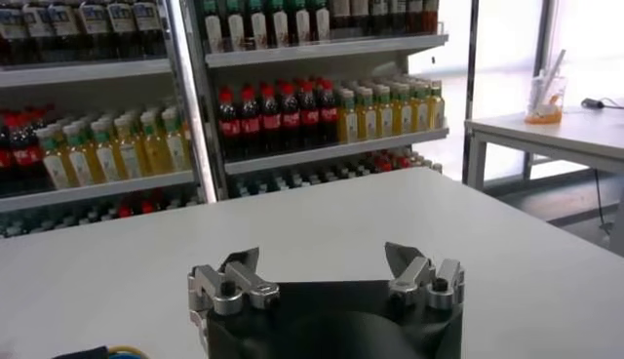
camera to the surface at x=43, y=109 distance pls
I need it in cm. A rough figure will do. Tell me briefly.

Looks like 112cm.

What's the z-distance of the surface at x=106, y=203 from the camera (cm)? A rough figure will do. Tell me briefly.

Close to 127cm.

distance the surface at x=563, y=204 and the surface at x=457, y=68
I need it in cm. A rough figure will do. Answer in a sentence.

It comes to 116cm.

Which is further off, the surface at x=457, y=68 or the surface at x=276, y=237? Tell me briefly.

The surface at x=457, y=68.

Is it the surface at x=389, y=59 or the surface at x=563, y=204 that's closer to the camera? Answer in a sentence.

The surface at x=389, y=59 is nearer the lens.

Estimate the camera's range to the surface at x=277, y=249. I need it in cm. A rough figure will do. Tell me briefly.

44cm, roughly.

